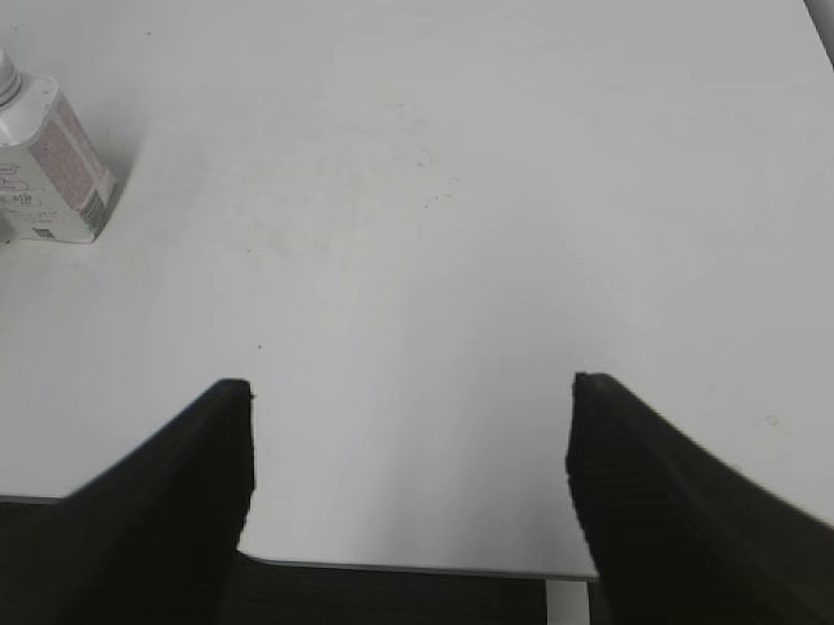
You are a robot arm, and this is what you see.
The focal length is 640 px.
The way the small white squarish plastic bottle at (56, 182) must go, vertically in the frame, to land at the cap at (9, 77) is up.
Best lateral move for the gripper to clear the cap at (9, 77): right.
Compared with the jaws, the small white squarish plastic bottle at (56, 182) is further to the left in the image.
